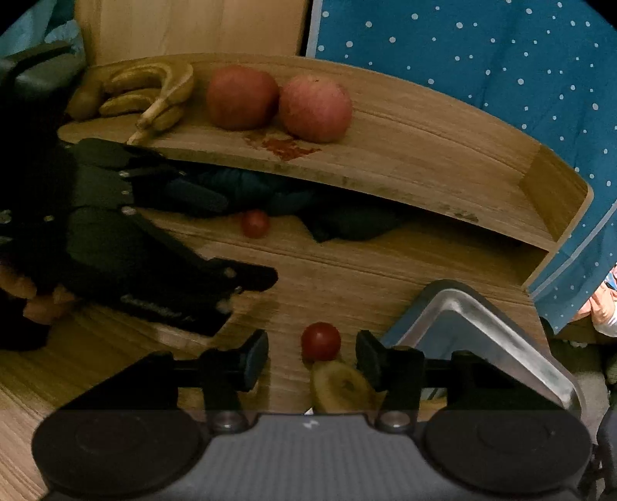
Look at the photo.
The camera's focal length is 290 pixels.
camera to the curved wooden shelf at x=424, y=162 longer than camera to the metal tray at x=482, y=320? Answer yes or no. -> yes
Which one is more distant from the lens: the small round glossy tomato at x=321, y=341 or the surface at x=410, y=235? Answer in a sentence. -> The surface at x=410, y=235 sits farther back.
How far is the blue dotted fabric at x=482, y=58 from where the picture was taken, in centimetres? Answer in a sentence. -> I'd say 19.6 centimetres.
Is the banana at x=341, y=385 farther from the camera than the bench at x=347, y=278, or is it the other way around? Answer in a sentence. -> I'd go with the bench.
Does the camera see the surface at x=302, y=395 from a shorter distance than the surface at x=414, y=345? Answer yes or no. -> yes
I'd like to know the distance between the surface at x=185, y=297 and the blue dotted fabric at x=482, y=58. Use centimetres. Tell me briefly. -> Looks like 33.8 centimetres.
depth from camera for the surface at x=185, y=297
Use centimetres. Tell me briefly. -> 11.4 centimetres from the camera.
